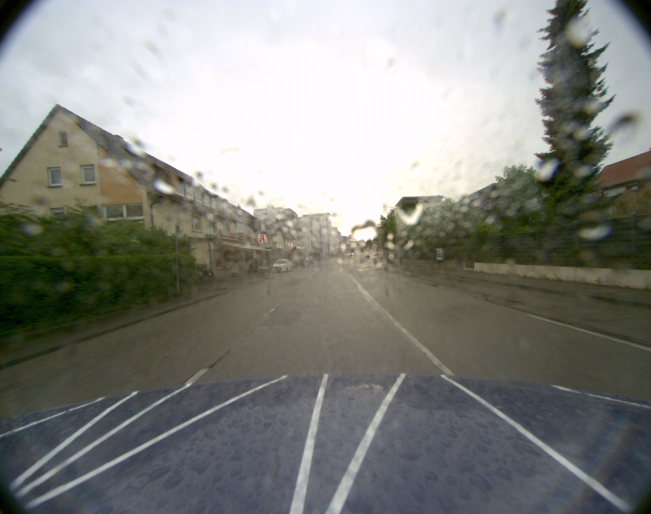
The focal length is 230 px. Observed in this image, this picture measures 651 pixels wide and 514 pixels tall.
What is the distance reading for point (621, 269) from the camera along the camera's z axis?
787 centimetres

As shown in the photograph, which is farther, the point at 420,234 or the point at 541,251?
the point at 420,234

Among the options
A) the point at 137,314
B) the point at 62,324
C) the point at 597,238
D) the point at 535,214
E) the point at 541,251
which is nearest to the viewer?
the point at 62,324

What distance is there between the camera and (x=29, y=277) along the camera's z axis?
5.01 meters

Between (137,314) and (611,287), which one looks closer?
(137,314)

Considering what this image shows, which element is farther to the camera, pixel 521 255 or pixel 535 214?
pixel 535 214

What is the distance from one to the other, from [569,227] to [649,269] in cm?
349

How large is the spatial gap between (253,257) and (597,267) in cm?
2701

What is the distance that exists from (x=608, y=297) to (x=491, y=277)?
5.93m

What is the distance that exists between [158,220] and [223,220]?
30.2 ft

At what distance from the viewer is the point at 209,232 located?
21729 millimetres

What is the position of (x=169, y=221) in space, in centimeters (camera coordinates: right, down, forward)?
(-1136, -275, 1652)

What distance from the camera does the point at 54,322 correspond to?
548 centimetres

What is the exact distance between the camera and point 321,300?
352 inches

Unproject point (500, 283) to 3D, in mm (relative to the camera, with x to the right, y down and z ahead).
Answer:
(8383, 1171, 11039)

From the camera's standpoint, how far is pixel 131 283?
7351 millimetres

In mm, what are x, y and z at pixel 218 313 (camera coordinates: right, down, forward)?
(-3488, 1732, 7358)

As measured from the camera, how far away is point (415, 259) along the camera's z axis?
2826 centimetres

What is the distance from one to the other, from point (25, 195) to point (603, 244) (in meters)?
31.3

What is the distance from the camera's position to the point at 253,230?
3398 cm

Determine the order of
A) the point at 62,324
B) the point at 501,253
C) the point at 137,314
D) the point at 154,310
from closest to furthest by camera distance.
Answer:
the point at 62,324 → the point at 137,314 → the point at 154,310 → the point at 501,253

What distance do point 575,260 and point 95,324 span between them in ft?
55.4

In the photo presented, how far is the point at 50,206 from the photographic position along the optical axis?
14824mm
